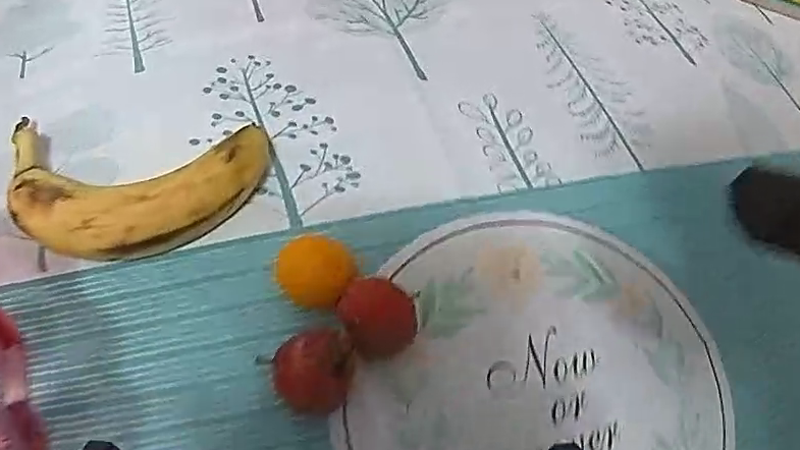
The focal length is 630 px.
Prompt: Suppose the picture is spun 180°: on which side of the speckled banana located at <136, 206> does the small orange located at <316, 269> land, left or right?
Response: left

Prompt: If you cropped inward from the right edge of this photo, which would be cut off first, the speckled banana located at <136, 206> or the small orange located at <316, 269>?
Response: the small orange

